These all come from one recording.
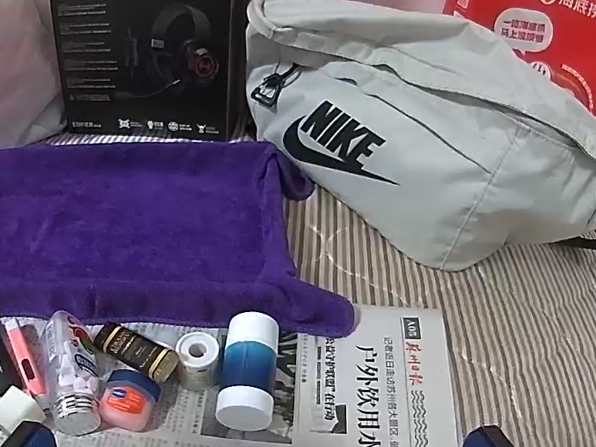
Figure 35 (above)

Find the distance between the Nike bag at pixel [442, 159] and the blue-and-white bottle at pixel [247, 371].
Approx. 224 millimetres
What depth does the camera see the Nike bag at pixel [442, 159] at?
Approx. 349 millimetres
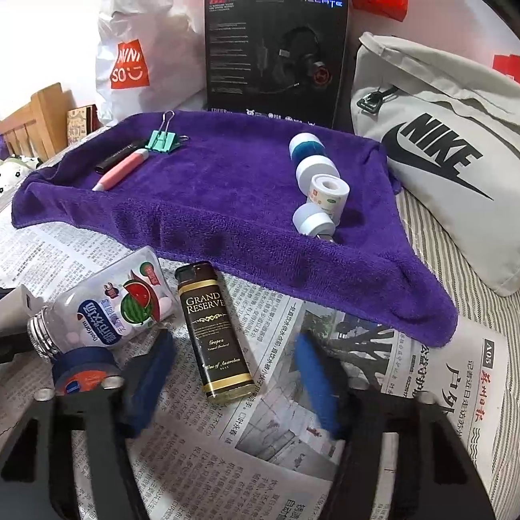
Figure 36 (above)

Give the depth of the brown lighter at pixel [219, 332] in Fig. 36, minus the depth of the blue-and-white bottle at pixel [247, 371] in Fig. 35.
-181 millimetres
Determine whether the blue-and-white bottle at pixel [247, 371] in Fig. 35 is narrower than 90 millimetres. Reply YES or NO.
YES
